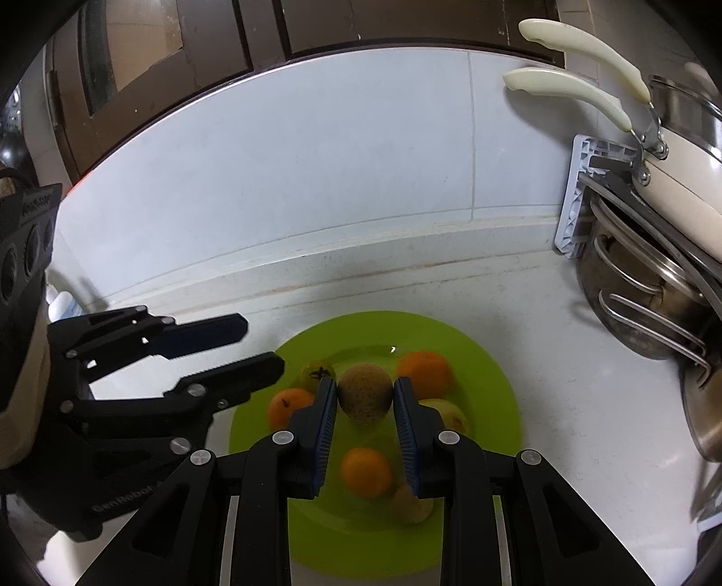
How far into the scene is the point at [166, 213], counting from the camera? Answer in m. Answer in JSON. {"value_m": 0.250}
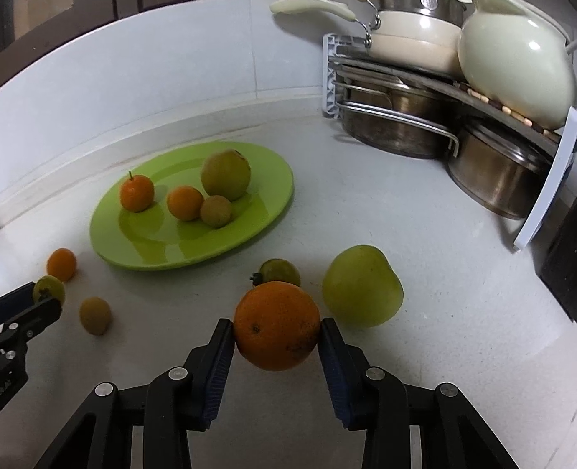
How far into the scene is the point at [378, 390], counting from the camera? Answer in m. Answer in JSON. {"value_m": 0.065}
